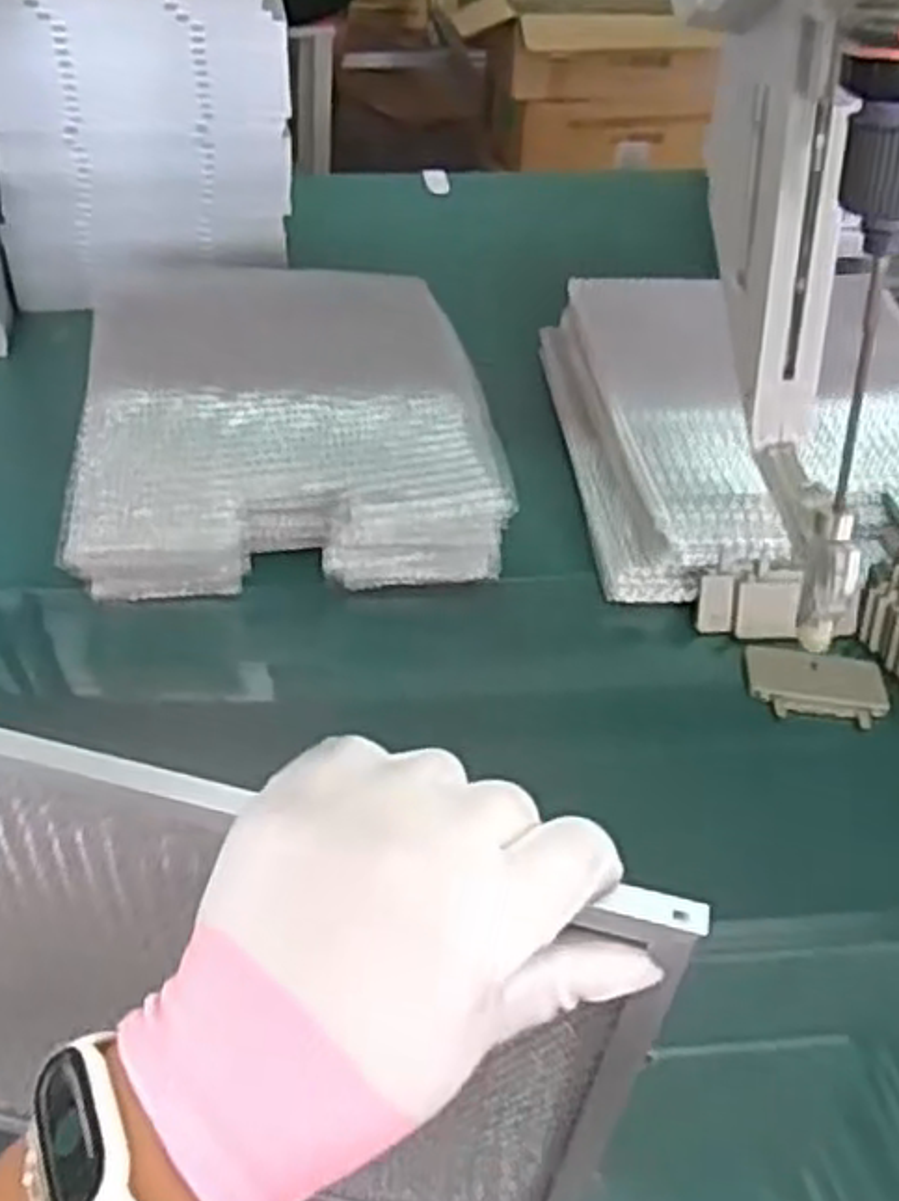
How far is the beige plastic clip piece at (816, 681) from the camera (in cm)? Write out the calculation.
Endpoints: (745, 675), (889, 695)
Physical size: about 9.4 cm
Size in pixels = sqrt((889 - 745)^2 + (695 - 675)^2) = 145 px
Focal length: about 1140 px
Depth = focal length * physical size / size in pixels = 1140 * 9.4 / 145 = 73.9 cm
